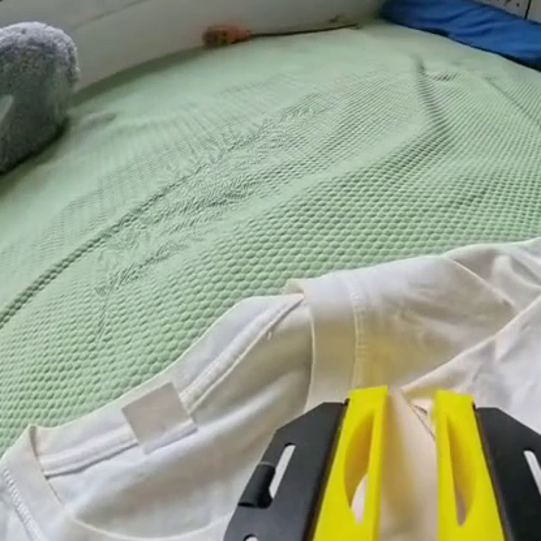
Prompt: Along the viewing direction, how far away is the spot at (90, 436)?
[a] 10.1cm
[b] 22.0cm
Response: [b] 22.0cm

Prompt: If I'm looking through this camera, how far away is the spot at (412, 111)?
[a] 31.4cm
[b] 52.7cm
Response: [b] 52.7cm

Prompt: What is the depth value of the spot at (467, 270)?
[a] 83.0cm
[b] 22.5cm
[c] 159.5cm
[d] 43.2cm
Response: [b] 22.5cm

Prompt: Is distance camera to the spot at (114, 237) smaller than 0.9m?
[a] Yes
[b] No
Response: [a] Yes

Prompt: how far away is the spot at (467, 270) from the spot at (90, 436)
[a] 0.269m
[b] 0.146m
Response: [a] 0.269m

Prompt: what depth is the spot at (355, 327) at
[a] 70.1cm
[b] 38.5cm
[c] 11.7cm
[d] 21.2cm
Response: [d] 21.2cm

